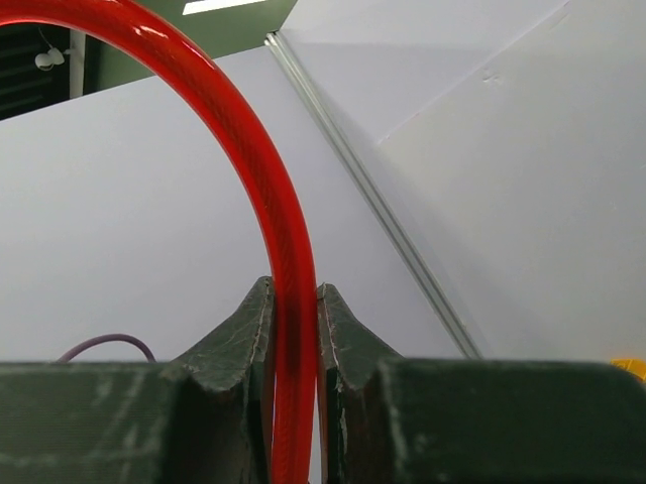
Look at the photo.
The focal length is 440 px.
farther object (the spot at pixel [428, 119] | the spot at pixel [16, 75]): spot at pixel [16, 75]
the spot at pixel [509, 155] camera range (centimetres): 75.3
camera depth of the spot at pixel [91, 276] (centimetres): 68.9
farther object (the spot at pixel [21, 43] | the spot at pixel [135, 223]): spot at pixel [21, 43]
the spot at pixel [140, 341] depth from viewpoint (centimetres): 69.6
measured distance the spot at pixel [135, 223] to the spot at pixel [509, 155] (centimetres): 65.4
